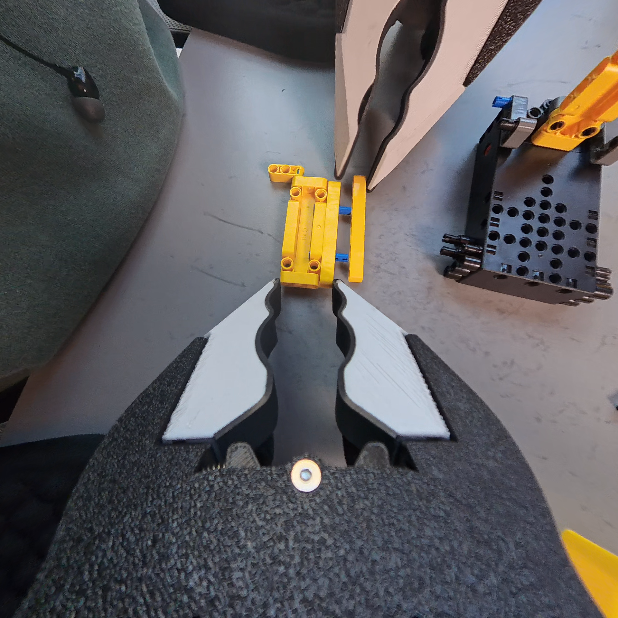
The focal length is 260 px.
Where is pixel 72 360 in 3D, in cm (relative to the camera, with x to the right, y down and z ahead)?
(-14.0, 3.0, 15.4)

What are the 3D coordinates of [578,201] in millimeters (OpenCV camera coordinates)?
(145, -57, 139)

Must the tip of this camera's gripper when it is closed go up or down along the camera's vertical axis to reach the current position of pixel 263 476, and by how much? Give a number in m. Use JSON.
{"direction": "down", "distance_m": 0.048}

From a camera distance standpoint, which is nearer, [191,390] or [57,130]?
[191,390]

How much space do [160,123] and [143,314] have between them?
0.122 m

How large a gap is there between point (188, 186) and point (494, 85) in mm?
228

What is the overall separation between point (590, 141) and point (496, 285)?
0.315 ft

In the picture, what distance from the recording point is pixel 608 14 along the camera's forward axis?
0.196 meters

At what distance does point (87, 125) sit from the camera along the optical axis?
0.430ft

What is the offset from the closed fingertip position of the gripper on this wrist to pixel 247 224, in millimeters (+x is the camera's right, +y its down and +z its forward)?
(-40, -41, 17)

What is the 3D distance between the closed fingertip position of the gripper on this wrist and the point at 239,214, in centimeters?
6.8

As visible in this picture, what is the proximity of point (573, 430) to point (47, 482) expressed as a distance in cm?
26.6

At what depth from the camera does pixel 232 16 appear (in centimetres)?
18.8

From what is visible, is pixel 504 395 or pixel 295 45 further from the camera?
pixel 295 45

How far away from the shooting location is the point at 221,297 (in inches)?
6.29

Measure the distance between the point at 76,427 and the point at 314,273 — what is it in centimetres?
16.0

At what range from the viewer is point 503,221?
0.139 m

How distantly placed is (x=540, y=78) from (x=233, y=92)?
0.728ft

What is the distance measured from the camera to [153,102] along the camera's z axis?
0.521 feet

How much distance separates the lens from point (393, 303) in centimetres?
15.6

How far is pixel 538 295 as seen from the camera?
146mm

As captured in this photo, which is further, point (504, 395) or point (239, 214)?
point (239, 214)

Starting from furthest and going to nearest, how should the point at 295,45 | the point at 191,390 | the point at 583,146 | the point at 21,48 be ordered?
the point at 295,45, the point at 583,146, the point at 21,48, the point at 191,390

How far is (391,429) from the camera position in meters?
0.064

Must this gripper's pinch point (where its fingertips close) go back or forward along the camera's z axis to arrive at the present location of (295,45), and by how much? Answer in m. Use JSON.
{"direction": "forward", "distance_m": 0.035}

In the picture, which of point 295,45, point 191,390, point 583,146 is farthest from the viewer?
point 295,45

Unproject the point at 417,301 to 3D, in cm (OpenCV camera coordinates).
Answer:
(6.6, -0.5, 15.6)
